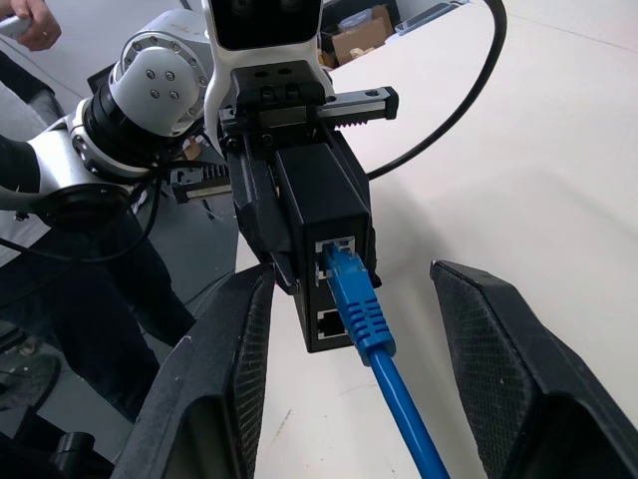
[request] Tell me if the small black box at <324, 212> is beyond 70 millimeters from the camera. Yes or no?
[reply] yes
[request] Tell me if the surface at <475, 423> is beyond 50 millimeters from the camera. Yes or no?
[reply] yes
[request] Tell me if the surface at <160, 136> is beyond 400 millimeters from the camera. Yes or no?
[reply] no
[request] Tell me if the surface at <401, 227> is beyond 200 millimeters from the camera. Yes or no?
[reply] yes
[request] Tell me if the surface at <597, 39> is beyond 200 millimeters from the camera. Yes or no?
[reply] yes
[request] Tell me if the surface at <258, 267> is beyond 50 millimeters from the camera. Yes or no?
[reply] yes
